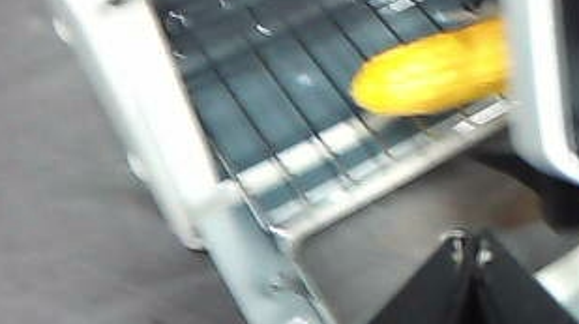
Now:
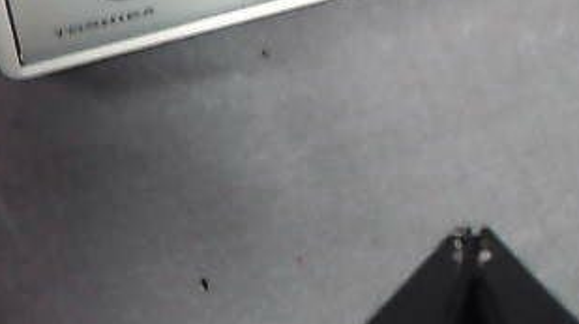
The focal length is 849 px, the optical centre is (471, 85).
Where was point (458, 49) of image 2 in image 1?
hidden
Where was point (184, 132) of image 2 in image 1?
[340, 267]
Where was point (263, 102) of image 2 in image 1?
[402, 227]
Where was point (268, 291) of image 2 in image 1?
out of view
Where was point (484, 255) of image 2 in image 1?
on the gripper
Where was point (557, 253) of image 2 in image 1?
out of view
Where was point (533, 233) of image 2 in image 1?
out of view
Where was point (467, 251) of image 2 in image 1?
on the gripper
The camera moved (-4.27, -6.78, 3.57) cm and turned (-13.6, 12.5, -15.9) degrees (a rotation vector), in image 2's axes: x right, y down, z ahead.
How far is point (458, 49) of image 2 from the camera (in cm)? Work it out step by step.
Match in image 1: hidden, so can't triangulate
Estimated depth ~ 48.5 cm
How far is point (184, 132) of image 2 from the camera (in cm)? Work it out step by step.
Match in image 1: (340, 267)
Lens distortion: small
With the camera's turn undone = (340, 267) rotated by (13.6, -12.5, 15.9) degrees = (126, -2)
Parallax in y = -2 - 132 = -134 px
Pixels from centre = -2 - 85 = -87 px
Depth = (focal length * move down - pixels from centre * move ahead) / parallax = (849 * (-6.78) - (-87) * 3.57) / (-134) = (-5756.22 - (-310.59)) / (-134) = -5445.63 / (-134) = 40.6 cm
